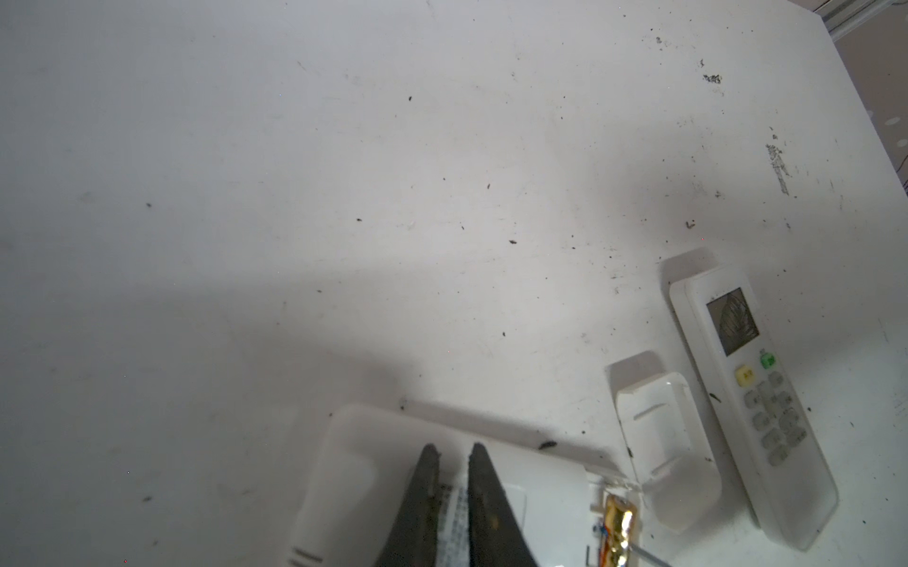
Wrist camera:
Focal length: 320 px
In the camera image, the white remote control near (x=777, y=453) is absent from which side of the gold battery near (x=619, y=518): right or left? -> left
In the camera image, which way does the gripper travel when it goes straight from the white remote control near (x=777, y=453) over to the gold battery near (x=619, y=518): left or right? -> left
